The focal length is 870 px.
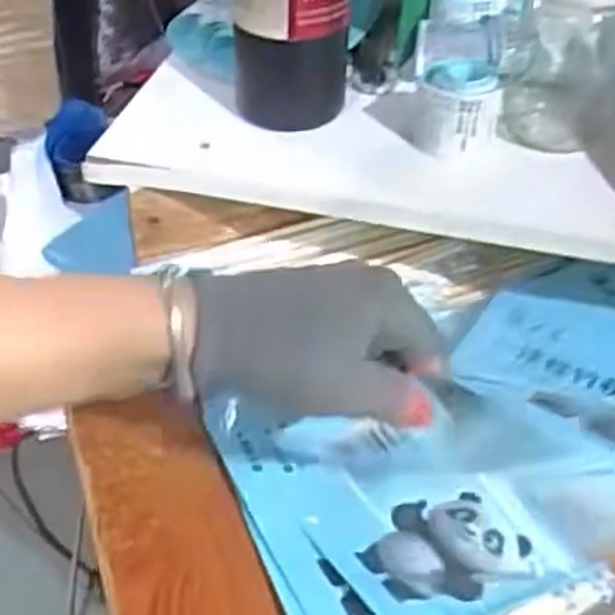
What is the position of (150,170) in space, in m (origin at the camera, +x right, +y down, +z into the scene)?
(-0.109, -0.095, 0.594)

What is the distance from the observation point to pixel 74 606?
103.0cm

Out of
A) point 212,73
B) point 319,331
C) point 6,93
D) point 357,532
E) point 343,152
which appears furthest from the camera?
point 6,93

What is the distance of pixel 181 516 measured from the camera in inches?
20.99

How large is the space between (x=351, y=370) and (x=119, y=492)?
0.227 m

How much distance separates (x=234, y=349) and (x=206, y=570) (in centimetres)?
20.2

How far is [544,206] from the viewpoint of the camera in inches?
22.32

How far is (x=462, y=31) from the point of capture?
2.213 feet

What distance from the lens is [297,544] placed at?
51.4cm

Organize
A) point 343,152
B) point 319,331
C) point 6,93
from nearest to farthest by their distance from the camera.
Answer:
point 319,331 → point 343,152 → point 6,93

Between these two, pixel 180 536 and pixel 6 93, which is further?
pixel 6 93

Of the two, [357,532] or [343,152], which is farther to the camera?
[343,152]

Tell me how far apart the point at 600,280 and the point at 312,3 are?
0.945ft

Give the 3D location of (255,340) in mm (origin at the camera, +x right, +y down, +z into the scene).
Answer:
(-22, 14, 366)

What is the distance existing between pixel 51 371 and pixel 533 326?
1.264 feet

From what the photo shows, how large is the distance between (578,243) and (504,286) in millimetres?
132

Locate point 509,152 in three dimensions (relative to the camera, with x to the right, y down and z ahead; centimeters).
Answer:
(13.8, -10.7, 60.6)

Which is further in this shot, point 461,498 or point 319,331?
point 461,498

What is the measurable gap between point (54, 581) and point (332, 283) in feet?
2.686

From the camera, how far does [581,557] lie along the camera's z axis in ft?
1.672

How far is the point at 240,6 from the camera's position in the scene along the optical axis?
582 mm

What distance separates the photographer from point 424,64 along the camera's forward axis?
617 mm

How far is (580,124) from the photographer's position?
0.604m
